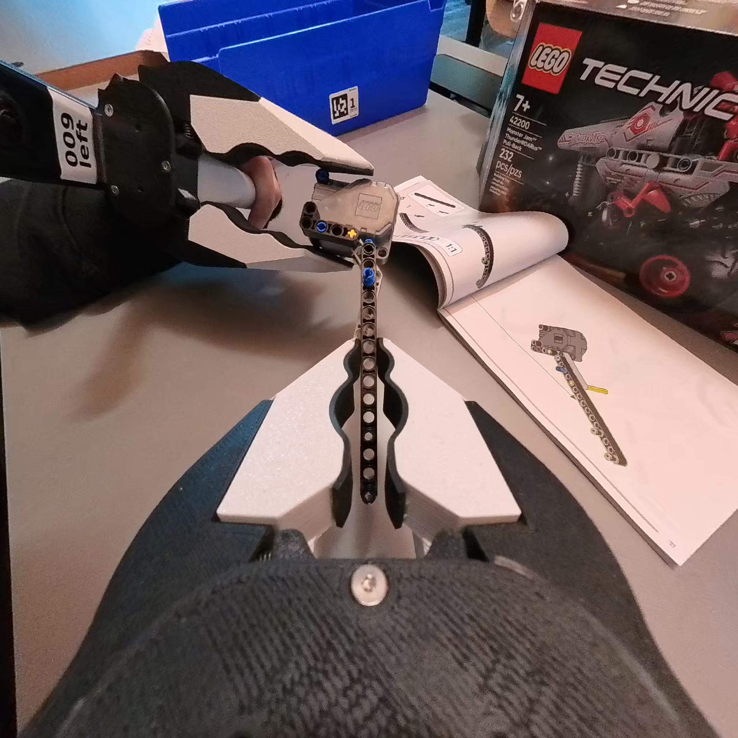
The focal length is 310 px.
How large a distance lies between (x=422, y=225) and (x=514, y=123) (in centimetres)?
9.9

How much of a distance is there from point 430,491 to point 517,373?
17.5 cm

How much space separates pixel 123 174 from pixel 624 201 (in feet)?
1.07

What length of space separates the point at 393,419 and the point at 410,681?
71 mm

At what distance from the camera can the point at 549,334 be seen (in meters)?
0.23

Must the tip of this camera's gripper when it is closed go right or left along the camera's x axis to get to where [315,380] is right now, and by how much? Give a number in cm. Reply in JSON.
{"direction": "left", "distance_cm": 1.8}

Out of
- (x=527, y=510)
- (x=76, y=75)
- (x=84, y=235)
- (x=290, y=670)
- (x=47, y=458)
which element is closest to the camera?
(x=290, y=670)

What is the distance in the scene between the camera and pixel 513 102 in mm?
234

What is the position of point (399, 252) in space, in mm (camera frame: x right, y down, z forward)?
(29, -108, 288)

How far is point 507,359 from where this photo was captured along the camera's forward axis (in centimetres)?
22.2

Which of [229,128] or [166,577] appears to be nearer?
[166,577]

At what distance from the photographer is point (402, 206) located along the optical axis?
1.059 feet

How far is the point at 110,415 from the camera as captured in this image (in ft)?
0.70

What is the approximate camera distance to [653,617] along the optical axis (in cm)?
14.8

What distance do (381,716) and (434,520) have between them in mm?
33

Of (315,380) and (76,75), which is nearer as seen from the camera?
(315,380)

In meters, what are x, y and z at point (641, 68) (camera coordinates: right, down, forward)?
(0.155, -0.171, 0.176)

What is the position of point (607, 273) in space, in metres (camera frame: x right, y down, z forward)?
(0.195, -0.078, 0.253)

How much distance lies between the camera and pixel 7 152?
133 millimetres

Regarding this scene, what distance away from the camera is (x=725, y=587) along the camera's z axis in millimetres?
153

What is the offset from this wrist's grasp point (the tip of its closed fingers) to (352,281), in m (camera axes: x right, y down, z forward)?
(-0.014, -0.063, 0.119)

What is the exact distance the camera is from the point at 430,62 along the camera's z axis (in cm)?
39.8

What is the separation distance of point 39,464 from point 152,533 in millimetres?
219

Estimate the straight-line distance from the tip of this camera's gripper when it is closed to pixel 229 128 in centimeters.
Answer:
13.5

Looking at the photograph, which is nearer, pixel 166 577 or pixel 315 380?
pixel 166 577

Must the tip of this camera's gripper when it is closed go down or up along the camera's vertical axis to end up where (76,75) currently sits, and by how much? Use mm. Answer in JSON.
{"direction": "up", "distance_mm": 475}

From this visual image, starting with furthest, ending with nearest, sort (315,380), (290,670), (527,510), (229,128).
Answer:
(229,128) > (315,380) > (527,510) > (290,670)
